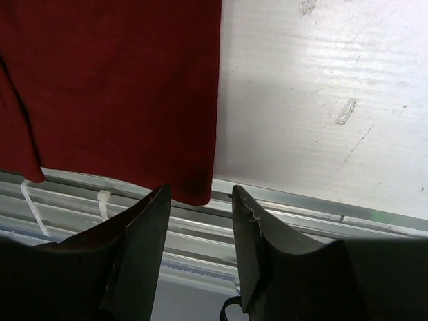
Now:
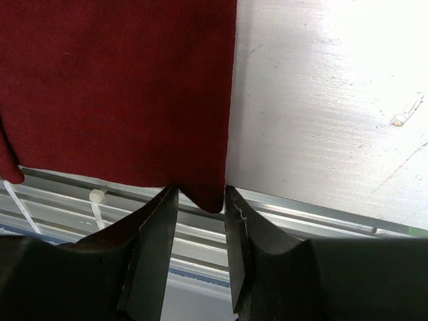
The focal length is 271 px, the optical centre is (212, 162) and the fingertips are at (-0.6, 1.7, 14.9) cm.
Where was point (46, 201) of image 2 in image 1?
[58, 204]
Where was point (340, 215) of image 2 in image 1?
[310, 201]
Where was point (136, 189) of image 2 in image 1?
[138, 189]
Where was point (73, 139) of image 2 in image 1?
[90, 141]
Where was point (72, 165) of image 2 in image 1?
[87, 165]
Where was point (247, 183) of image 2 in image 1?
[233, 176]
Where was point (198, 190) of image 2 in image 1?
[190, 186]
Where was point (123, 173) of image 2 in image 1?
[130, 172]
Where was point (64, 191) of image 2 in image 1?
[75, 193]
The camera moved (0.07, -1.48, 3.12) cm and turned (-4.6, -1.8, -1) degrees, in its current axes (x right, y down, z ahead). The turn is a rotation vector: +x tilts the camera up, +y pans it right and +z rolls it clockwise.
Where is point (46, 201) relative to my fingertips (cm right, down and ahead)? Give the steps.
In image 1: (58, 204)
Lens distortion: small
Without the rotation = (58, 204) rotated by (4.6, 1.8, 1) degrees = (70, 179)
Disparity in x = 70 - 46 = 24 px
Pixels from centre = 70 - 212 = -142 px
Depth = (focal length * move right - pixels from centre * move ahead) / disparity = (271 * 0.07 - (-142) * 3.12) / 24 = (18.97 - (-443.04)) / 24 = 462.01 / 24 = 19.3 cm
Right of the camera = (x - centre x) * depth / focal length = (46 - 212) * 19.3 / 271 = -11.8 cm
Down from the camera = (y - centre y) * depth / focal length = (201 - 162) * 19.3 / 271 = 2.8 cm
From the fingertips = (right, down, depth) - fingertips = (-11.8, 2.8, 19.3) - (-0.6, 1.7, 14.9) = (-11.2, 1.1, 4.4) cm
Is that point where the fingertips would close? no
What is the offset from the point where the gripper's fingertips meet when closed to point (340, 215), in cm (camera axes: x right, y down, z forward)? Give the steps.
In image 1: (310, 201)
Lens distortion: small
Without the rotation = (310, 201) rotated by (4.6, 1.8, 1) degrees = (318, 181)
Disparity in y = 181 - 215 = -34 px
Pixels from centre = 181 - 162 = 19 px
Depth = (focal length * move down - pixels from centre * move ahead) / disparity = (271 * (-1.48) - 19 * 3.12) / (-34) = (-401.08 - 59.28) / (-34) = -460.36 / (-34) = 13.5 cm
Right of the camera = (x - centre x) * depth / focal length = (340 - 212) * 13.5 / 271 = 6.4 cm
Down from the camera = (y - centre y) * depth / focal length = (215 - 162) * 13.5 / 271 = 2.6 cm
From the fingertips = (right, down, depth) - fingertips = (6.4, 2.6, 13.5) - (-0.6, 1.7, 14.9) = (7.0, 0.9, -1.4) cm
Is that point where the fingertips would close? no
